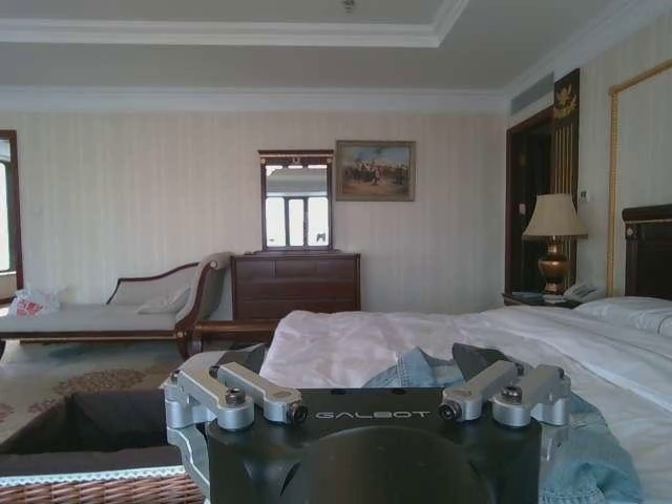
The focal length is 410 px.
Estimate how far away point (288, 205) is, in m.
4.145
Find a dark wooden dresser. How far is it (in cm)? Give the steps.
Position in the image: (274, 284)
Edge pixels: (232, 286), (359, 284)
Apparent span = √((359 − 232)² + (286 − 284)²) = 127 px
Actual span ≈ 114.4 cm
Depth = focal length × actual span ÷ apparent span = 410 × 114.4 ÷ 127 = 369.3 cm
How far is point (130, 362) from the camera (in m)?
3.397
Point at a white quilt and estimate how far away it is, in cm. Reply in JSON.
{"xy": [616, 366], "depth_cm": 123.5}
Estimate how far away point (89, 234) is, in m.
4.055
